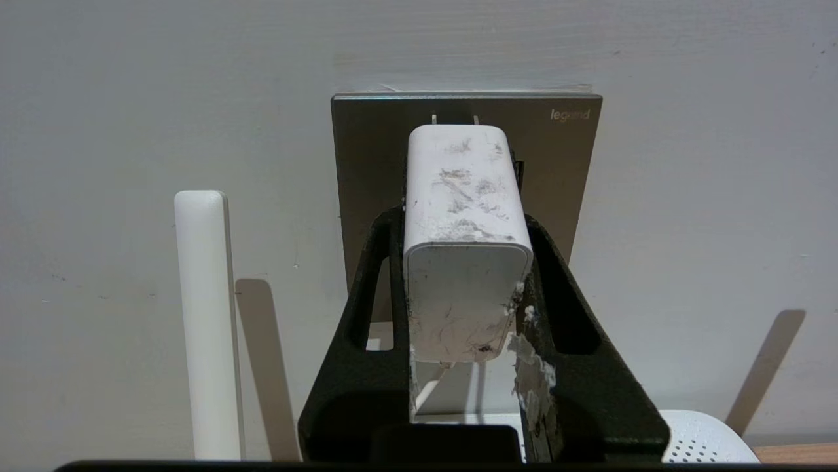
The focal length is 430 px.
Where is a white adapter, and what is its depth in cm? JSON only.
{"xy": [467, 238], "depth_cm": 9.8}
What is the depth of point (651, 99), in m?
0.140
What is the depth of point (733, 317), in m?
0.190
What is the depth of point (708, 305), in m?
0.186
